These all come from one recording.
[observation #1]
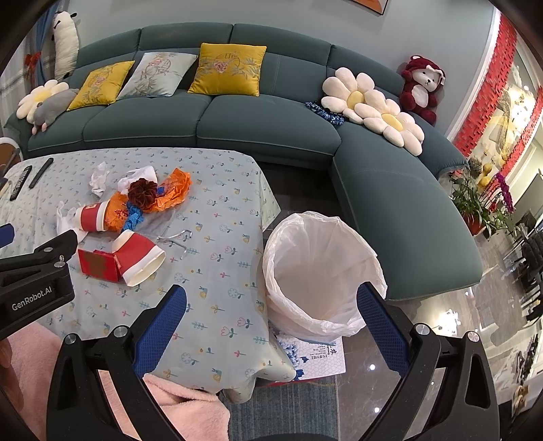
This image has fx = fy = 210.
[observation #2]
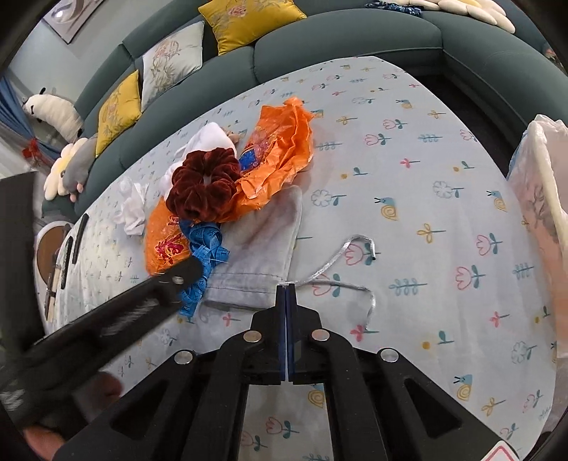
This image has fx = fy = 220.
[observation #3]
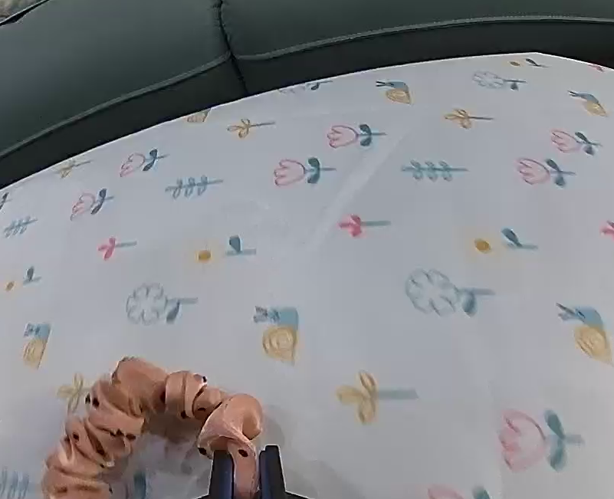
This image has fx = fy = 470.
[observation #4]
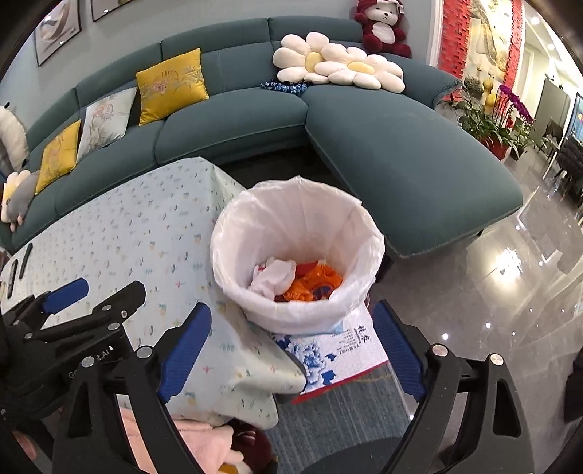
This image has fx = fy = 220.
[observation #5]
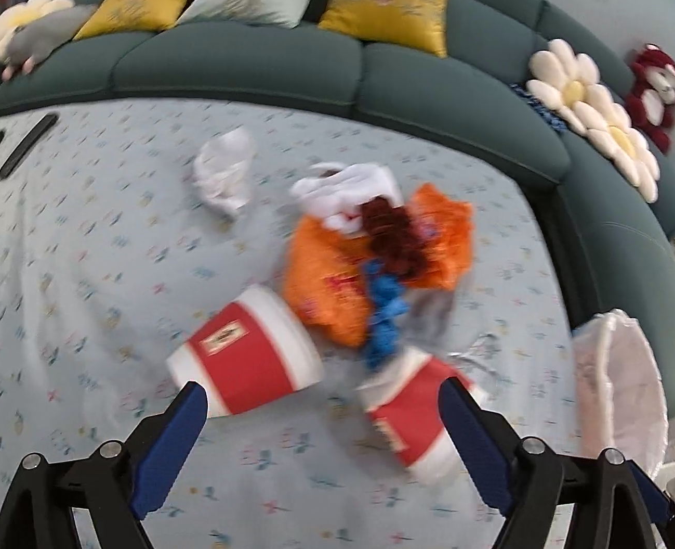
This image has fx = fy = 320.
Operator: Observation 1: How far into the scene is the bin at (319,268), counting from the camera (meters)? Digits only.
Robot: 0.546
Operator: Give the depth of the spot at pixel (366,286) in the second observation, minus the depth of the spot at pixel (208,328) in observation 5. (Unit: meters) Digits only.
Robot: -0.074
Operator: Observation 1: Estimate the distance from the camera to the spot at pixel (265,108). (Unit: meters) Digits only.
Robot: 0.948
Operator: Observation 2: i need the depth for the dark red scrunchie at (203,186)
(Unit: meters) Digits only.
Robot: 0.154
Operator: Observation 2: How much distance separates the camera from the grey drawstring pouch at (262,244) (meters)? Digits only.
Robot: 0.166
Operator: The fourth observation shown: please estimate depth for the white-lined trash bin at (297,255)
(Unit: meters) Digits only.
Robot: 0.517
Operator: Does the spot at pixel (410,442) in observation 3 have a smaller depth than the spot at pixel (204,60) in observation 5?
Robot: yes
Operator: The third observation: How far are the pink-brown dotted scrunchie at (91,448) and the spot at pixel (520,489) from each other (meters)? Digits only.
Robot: 0.121
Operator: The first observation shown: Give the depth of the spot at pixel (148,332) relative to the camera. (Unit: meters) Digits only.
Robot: 0.069
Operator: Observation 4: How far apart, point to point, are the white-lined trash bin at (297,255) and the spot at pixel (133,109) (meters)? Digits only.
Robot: 1.329
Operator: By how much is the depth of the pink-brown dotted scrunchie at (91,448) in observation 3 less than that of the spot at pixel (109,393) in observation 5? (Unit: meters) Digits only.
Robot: 0.064
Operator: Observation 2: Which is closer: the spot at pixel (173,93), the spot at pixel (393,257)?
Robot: spot at pixel (393,257)
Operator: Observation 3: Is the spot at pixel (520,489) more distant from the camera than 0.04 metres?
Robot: yes
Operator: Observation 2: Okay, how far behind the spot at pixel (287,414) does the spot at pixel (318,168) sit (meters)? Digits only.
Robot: 0.068
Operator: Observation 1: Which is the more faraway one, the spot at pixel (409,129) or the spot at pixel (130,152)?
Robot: spot at pixel (409,129)
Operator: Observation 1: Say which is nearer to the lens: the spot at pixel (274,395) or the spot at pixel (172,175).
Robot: spot at pixel (172,175)
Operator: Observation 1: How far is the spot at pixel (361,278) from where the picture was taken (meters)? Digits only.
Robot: 0.440
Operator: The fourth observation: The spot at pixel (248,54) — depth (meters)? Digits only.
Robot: 0.999
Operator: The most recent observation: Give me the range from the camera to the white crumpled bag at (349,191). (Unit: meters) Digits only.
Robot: 0.288
